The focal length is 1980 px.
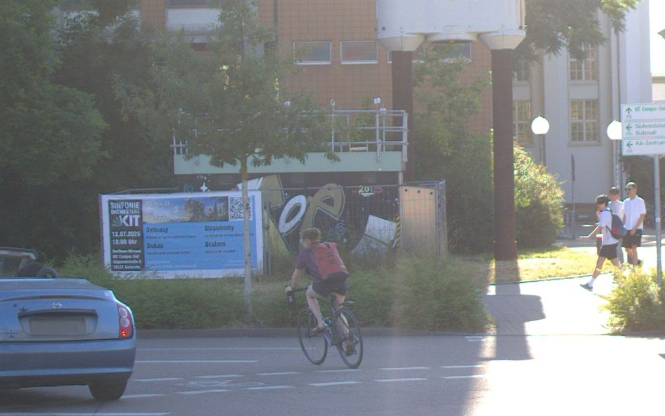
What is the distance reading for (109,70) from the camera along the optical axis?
2031 inches

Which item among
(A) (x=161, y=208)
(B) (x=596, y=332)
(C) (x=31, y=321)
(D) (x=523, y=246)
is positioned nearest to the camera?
(C) (x=31, y=321)

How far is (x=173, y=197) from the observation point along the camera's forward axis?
133 feet

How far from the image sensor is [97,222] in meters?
48.6

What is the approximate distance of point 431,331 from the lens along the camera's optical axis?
96.4ft

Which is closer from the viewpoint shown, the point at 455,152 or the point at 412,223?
the point at 412,223

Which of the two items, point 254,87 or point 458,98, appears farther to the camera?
point 458,98

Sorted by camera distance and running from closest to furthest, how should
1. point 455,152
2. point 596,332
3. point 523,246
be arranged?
point 596,332, point 523,246, point 455,152

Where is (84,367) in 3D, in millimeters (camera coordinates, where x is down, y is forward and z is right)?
(1321, 16556, -2067)

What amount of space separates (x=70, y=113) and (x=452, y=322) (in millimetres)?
15761

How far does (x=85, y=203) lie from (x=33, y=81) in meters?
6.80

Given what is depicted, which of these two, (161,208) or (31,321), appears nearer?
(31,321)

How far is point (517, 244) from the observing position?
47244 millimetres

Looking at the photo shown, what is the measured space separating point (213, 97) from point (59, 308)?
15.2 m

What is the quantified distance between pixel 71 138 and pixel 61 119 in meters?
0.46

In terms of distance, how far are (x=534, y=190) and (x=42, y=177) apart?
12758 millimetres

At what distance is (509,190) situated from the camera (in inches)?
1993

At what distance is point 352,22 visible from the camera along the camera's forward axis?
225 feet

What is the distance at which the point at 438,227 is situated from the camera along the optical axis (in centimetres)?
4155

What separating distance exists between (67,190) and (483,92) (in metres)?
14.2

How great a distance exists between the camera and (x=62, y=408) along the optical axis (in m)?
16.9

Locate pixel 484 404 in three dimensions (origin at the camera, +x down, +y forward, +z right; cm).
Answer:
(161, 1622, 125)

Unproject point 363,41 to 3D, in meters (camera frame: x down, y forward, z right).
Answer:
(-5.76, 68.73, 1.08)
